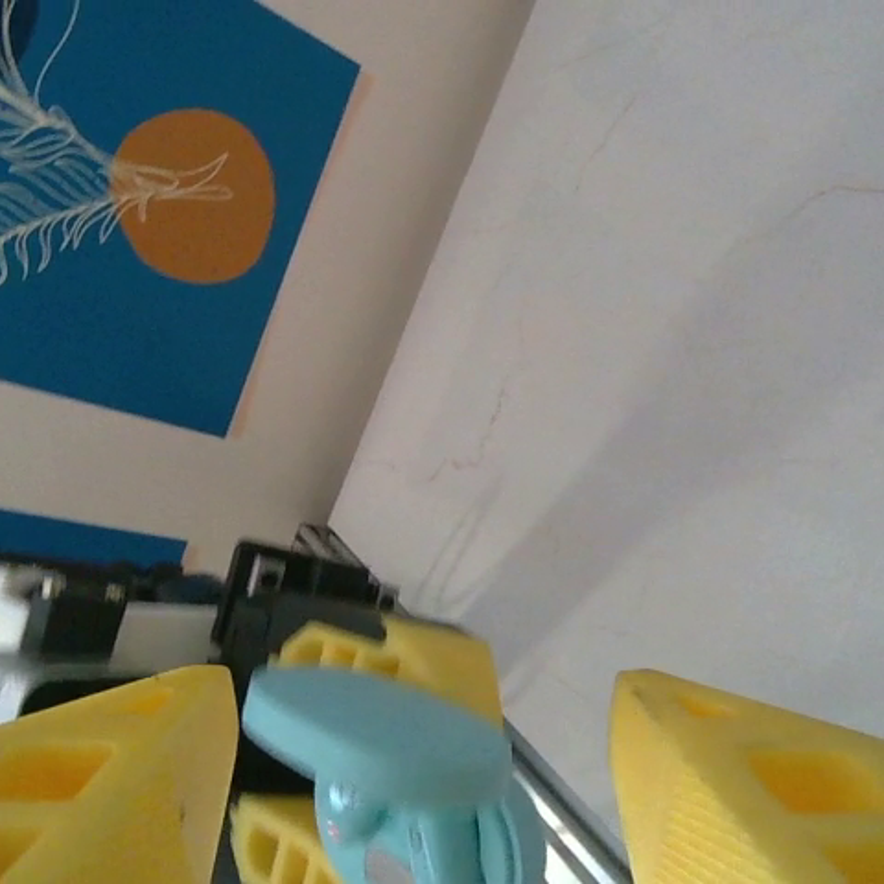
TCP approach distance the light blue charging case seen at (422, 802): 0.013 m
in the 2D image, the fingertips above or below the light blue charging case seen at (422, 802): above
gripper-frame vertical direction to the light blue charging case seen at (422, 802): down
